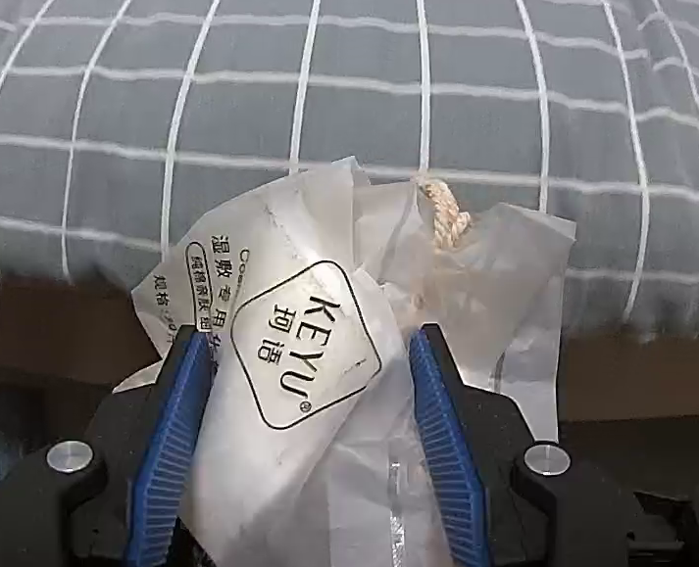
1. Where in the image can you see the crumpled white plastic bag? If it isn't there, say 'unknown'.
<330, 401>
2. What distance is there between the surface at <668, 64> and the surface at <120, 495>?
28.9 centimeters
